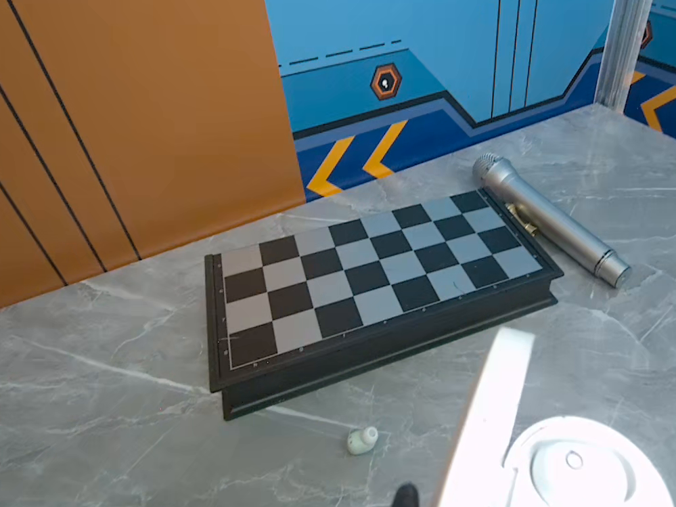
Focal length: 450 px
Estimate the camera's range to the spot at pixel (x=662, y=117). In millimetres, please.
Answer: About 691 mm from the camera.
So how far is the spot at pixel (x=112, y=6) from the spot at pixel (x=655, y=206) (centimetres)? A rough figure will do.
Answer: Around 62 cm, point to point.
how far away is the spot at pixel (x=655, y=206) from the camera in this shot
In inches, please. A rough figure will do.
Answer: 20 in, roughly.
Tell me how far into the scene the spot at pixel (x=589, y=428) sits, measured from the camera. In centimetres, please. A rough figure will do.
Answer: Depth: 11 cm.
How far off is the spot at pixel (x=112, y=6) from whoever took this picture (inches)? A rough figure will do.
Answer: It's 18 in away.
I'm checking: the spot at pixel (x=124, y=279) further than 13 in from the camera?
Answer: Yes
